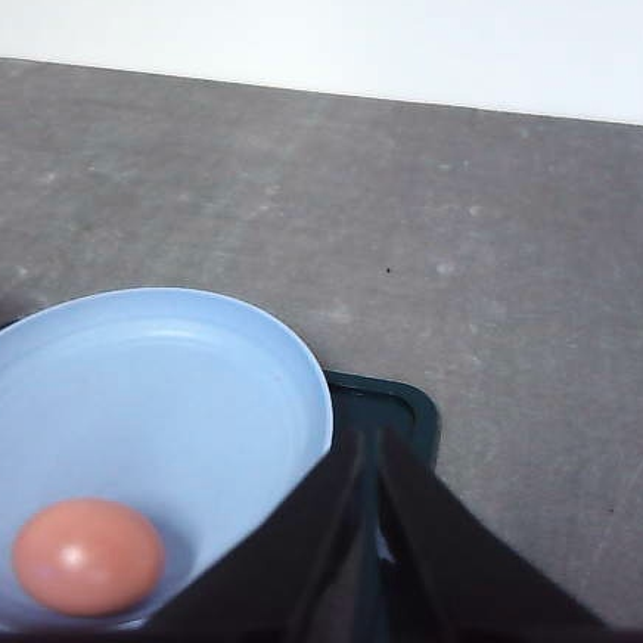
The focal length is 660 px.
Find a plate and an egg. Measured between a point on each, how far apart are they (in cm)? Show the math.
Plate: at (149, 394), depth ≈ 36.3 cm
Egg: at (87, 558), depth ≈ 25.4 cm
Gap in the image plane ≈ 4.6 cm
Depth gap = 36.3 − 25.4 = 10.9 cm
Straight-line distance = √(gap in the image plane² + depth gap²) = √(4.6² + 10.9²) = 11.8 cm
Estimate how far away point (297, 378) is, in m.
0.36
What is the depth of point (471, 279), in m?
0.47
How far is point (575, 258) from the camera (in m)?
0.49
